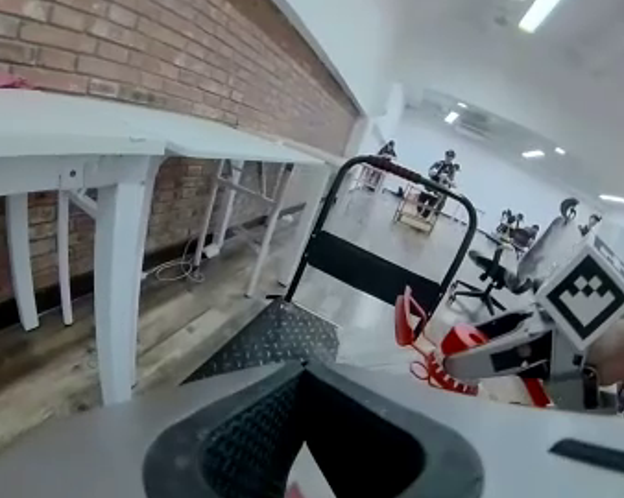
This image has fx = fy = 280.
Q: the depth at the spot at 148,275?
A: Looks like 1195 mm.
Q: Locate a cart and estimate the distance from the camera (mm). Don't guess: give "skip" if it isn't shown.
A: 276,340, 913 mm
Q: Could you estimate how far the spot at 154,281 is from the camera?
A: About 1180 mm.
